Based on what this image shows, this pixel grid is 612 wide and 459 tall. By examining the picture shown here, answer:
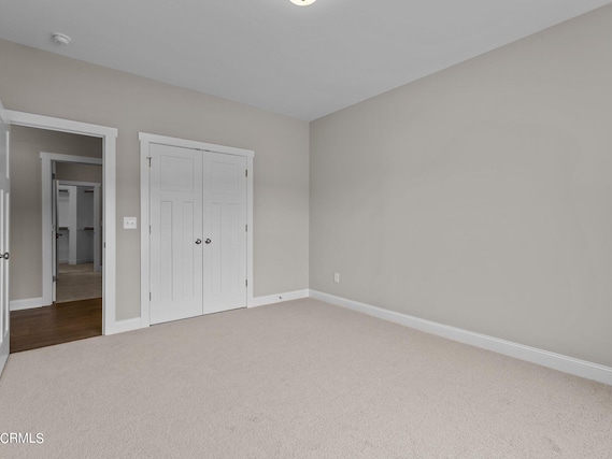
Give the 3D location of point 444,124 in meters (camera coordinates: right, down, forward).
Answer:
(1.41, -1.07, 3.35)

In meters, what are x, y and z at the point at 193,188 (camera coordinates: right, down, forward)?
(-1.35, -0.49, 3.78)

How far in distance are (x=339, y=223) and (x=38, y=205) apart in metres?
4.07

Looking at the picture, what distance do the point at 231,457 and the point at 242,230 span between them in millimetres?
2969

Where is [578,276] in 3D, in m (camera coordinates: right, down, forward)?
(2.07, 0.36, 2.55)

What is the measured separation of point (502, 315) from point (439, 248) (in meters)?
0.82

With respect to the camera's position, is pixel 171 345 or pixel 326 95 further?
pixel 326 95

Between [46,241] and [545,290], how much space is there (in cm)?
566

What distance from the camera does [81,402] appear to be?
1.95 metres

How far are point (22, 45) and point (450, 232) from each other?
4.33 m

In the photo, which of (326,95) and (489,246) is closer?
(489,246)

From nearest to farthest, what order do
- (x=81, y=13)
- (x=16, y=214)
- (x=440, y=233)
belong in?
(x=81, y=13) → (x=440, y=233) → (x=16, y=214)

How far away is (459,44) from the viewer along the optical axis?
113 inches

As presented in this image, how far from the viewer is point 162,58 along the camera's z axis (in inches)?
118

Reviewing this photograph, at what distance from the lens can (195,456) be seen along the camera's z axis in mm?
1537

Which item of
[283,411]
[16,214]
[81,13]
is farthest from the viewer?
[16,214]

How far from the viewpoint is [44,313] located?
3911 millimetres

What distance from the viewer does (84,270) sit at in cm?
737

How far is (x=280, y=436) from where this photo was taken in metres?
1.70

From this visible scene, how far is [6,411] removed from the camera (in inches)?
72.2

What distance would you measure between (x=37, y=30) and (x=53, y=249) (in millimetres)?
2922

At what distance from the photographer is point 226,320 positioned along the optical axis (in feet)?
12.2

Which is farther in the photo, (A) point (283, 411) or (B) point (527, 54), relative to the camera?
(B) point (527, 54)
